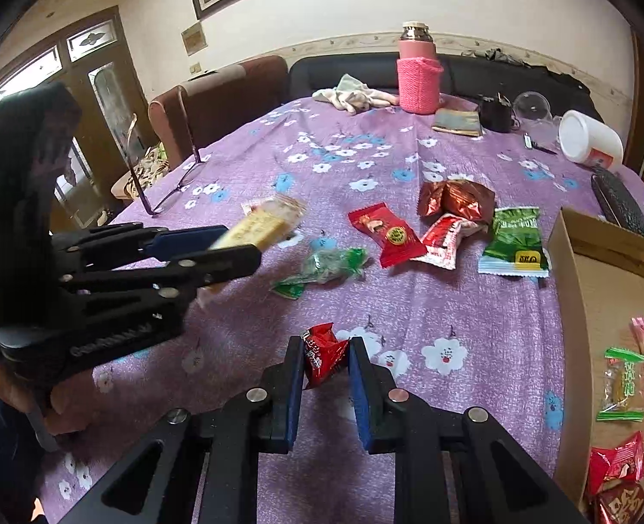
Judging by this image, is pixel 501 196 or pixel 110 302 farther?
pixel 501 196

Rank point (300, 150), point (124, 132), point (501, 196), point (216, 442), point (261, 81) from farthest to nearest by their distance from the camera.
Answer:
1. point (124, 132)
2. point (261, 81)
3. point (300, 150)
4. point (501, 196)
5. point (216, 442)

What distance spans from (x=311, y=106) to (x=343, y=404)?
23.50 inches

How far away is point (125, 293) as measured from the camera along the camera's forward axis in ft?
0.257

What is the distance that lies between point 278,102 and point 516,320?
177.9 centimetres

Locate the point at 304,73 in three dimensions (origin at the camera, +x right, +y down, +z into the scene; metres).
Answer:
(-0.106, -1.161, 1.326)

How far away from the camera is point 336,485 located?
0.091 meters

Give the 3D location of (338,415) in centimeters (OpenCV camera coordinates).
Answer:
(0.8, 7.7, 11.7)

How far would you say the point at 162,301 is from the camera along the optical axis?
82 millimetres

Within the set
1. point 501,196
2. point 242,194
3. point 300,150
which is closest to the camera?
point 501,196

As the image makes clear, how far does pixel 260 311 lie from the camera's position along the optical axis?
0.562 ft

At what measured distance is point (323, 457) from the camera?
0.103m

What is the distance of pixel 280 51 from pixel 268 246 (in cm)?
198.8

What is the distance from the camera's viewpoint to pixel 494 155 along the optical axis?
27.3cm

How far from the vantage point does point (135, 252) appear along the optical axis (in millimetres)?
139

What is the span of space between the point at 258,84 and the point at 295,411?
5.714ft

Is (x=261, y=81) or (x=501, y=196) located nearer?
(x=501, y=196)

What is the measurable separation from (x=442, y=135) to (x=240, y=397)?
393 mm

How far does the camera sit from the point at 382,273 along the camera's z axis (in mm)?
177

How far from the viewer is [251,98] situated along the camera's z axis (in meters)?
1.334

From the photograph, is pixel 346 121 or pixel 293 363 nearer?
pixel 293 363

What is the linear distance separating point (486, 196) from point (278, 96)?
170.6 centimetres

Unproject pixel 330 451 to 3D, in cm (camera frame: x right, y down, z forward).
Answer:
(0.4, 9.2, 10.4)
